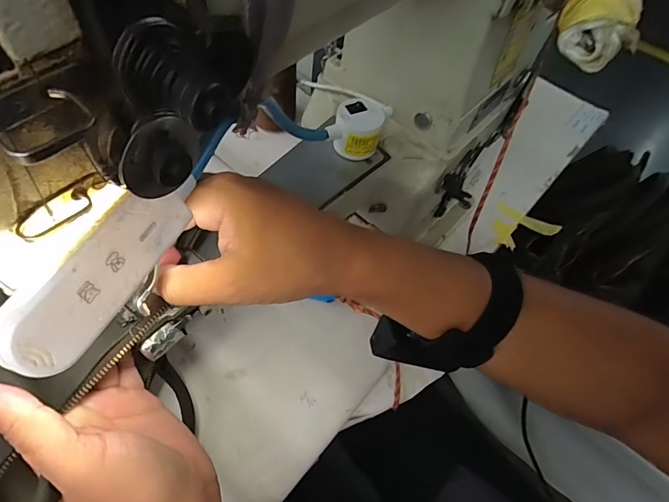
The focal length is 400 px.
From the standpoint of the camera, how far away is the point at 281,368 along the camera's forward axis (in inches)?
14.37

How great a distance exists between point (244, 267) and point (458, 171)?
24.6 cm

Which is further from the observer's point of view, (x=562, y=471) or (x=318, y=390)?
(x=562, y=471)

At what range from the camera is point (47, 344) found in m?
0.114

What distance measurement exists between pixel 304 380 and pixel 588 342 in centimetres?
22.5

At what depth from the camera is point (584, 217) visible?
0.549m

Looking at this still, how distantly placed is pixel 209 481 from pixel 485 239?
41.0 centimetres

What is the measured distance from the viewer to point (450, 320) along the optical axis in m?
0.251

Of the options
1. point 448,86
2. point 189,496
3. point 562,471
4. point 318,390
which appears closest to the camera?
point 189,496

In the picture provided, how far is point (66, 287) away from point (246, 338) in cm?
27.2

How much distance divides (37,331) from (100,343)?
12.0 centimetres

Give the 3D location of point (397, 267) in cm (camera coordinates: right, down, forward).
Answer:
(3.7, 1.1, 24.2)

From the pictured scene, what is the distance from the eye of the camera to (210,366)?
0.361 meters

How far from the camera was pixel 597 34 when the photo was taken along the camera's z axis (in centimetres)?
23.6

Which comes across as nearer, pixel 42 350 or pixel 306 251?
pixel 42 350

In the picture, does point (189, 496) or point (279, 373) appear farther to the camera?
point (279, 373)

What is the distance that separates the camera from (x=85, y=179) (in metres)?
0.131

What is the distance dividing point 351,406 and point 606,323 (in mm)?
207

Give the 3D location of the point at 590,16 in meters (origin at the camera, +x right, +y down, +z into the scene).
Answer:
(0.137, -0.123, 0.234)

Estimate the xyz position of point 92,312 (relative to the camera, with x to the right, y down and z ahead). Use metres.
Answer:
(-0.078, 0.020, 0.124)

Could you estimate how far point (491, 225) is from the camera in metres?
0.512

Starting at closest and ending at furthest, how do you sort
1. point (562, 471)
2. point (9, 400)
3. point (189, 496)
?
point (9, 400)
point (189, 496)
point (562, 471)

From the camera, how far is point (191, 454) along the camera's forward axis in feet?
0.742
